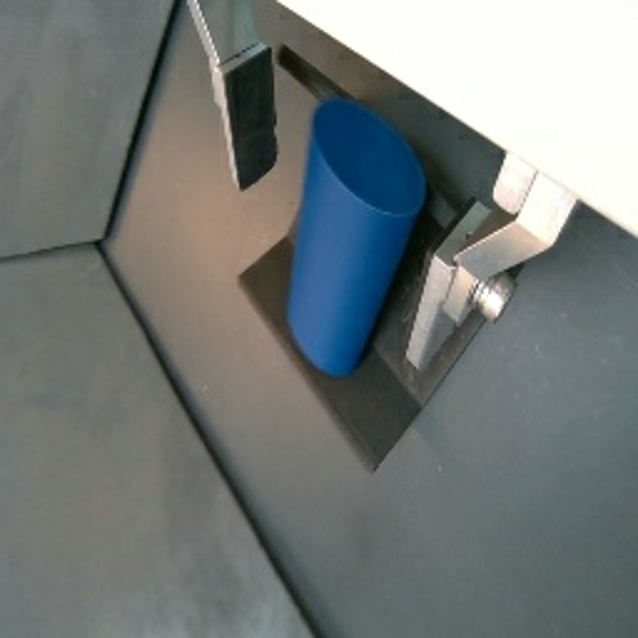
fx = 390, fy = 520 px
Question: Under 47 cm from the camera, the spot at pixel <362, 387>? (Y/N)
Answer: Y

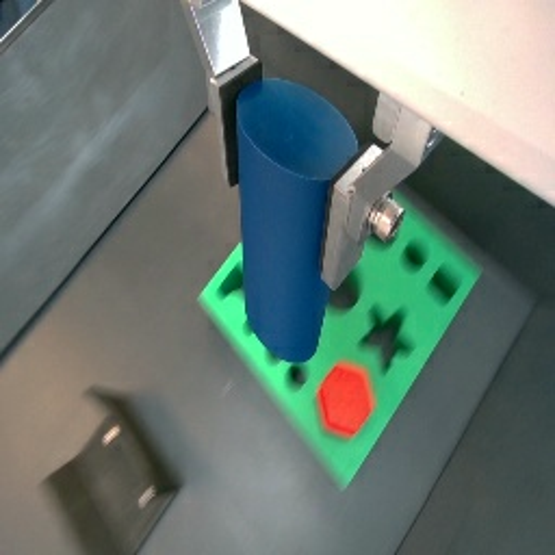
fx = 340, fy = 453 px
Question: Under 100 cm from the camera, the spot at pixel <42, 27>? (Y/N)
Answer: Y

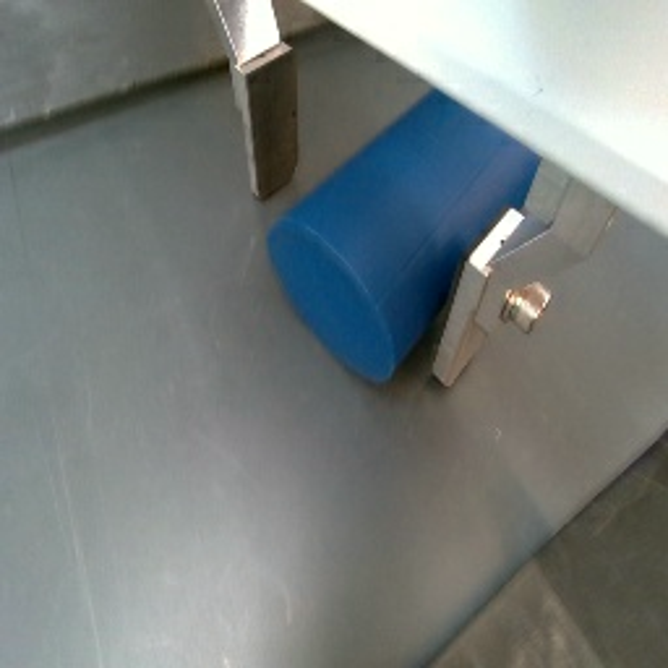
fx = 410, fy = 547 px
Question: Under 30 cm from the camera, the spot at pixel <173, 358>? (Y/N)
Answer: Y

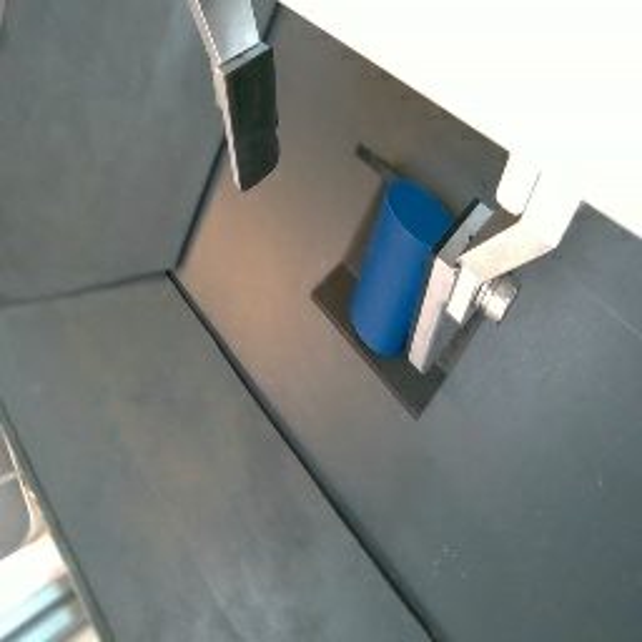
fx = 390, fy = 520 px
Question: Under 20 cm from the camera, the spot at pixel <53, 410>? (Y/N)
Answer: N

